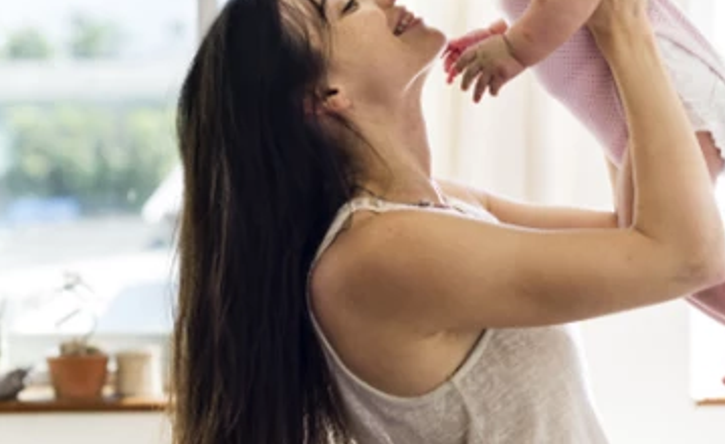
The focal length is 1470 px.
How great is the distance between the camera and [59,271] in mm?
3309

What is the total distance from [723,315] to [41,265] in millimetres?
1917

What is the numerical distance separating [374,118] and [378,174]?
0.19 feet

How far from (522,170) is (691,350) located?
1.74 ft

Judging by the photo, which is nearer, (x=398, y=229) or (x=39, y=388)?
(x=398, y=229)

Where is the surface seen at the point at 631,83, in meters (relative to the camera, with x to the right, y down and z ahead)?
(0.27, -0.14, 1.44)

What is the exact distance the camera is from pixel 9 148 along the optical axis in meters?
3.30

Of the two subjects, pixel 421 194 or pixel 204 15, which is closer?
pixel 421 194

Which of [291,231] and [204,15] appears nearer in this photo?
[291,231]

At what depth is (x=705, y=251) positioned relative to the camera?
138cm

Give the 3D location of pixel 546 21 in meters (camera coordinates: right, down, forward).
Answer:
(0.19, -0.20, 1.49)

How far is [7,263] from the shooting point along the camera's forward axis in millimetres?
3316

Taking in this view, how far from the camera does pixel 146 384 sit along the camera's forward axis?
10.2ft

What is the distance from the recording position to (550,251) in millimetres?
1367

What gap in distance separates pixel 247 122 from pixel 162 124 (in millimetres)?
1878

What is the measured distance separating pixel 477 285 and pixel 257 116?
0.28 metres

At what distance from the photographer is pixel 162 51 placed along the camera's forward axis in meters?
3.30

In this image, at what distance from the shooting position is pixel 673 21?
5.59ft

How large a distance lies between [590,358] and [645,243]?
1.51 metres

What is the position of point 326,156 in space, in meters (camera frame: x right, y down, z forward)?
(-0.04, -0.07, 1.48)

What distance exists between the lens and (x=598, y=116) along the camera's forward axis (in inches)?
67.1
